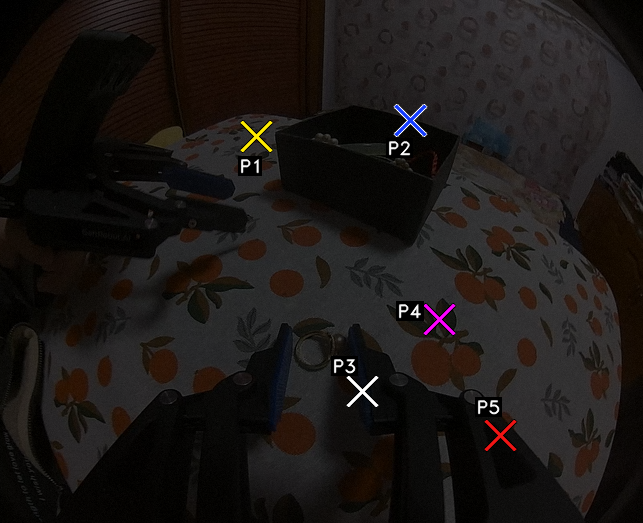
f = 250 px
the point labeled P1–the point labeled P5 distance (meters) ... 0.392
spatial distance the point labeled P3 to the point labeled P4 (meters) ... 0.084
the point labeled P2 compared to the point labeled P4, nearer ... point labeled P4
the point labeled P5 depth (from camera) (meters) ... 0.046
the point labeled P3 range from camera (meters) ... 0.078
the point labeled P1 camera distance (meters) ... 0.316
